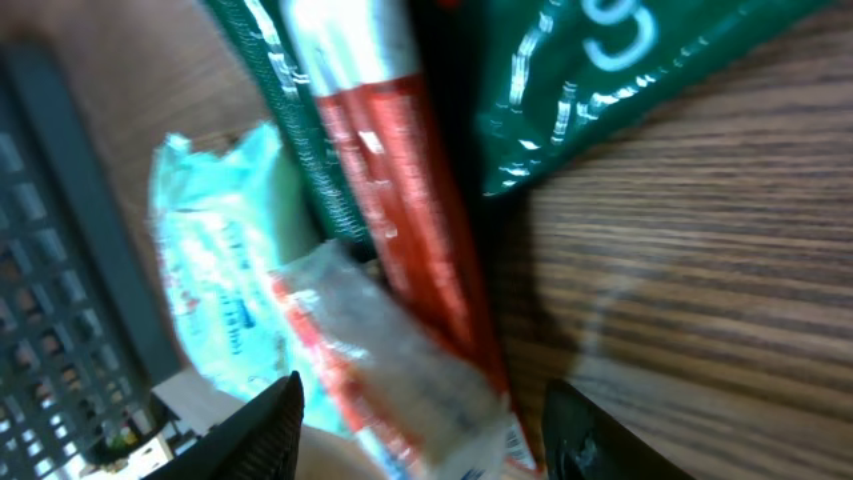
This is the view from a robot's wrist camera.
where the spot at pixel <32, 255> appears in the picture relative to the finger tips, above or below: above
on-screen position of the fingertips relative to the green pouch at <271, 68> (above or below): below
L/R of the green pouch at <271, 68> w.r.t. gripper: left
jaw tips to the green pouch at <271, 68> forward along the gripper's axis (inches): 2
